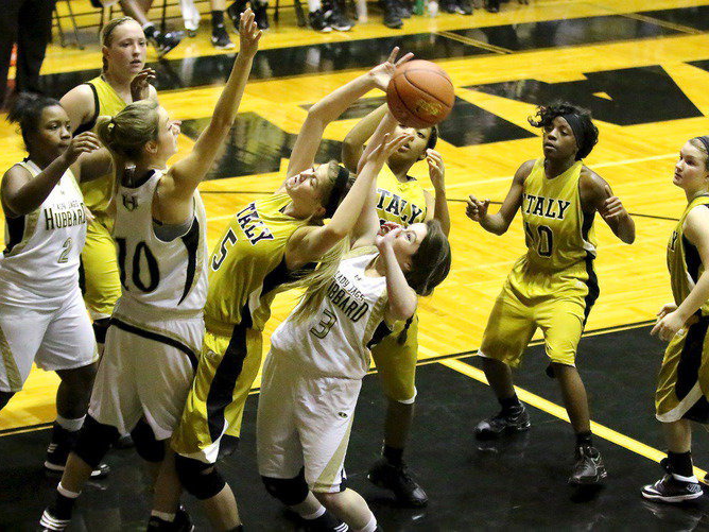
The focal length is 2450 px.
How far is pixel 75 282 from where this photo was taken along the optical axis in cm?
1017

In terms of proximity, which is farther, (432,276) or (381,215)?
(381,215)

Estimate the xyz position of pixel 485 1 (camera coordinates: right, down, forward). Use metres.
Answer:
(1.71, -3.45, 31.95)

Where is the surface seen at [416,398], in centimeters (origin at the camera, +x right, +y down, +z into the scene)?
(31, 66, 1221)

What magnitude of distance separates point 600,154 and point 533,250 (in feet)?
30.6

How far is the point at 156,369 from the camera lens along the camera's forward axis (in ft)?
28.6

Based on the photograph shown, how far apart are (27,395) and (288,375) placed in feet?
12.4

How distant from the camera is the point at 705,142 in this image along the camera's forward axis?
10293 millimetres

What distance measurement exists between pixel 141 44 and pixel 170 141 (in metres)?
3.01

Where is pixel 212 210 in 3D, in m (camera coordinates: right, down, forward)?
(-1.02, -0.40, 17.57)

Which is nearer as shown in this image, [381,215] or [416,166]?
[381,215]

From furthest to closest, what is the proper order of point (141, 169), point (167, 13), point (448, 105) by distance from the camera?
point (167, 13) > point (448, 105) > point (141, 169)

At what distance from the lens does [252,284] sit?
345 inches

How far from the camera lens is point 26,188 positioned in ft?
30.2

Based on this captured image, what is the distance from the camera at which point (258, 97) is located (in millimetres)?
23337

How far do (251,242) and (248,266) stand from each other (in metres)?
0.09

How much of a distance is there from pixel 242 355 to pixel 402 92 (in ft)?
4.99

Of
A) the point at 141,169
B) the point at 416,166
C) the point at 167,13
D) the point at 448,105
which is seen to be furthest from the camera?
the point at 167,13

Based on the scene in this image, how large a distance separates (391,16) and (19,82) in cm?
765

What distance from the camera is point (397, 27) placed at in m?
29.1

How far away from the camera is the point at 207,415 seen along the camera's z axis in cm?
865

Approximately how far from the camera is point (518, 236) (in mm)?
16884
